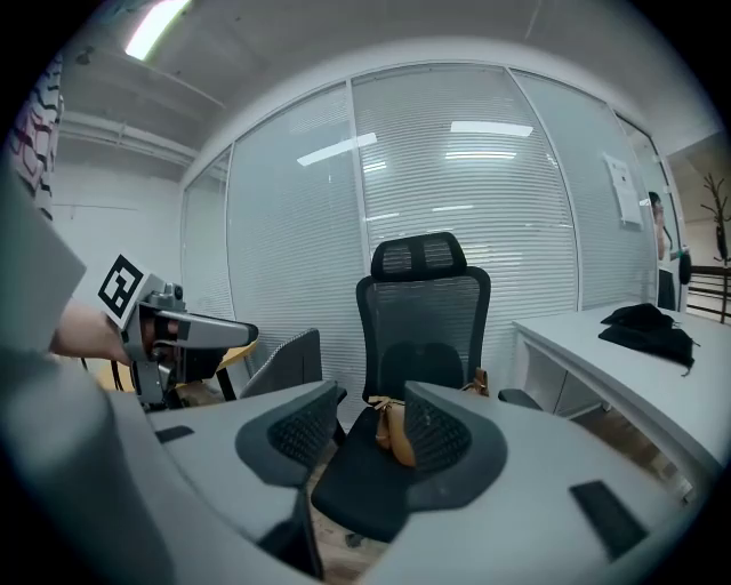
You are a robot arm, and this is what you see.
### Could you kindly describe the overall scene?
The photograph shows an office-like room viewed through a wide-angle lens, with a glass partition fitted with blinds across the background. A black mesh chair stands in the centre, with a white table on the right and a hand beside a device bearing a square black-and-white marker on the left. A person is partly visible near the doorway at the far right.

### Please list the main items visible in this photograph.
Office chair, tan item on the seat, white table, dark fabric item, glass partition, coat stand, second gripper device, person

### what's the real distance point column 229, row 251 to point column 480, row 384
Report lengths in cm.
162.0 cm

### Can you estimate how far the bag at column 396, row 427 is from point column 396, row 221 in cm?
79.2 cm

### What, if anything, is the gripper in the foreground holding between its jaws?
The open jaws do not appear to be gripping anything.

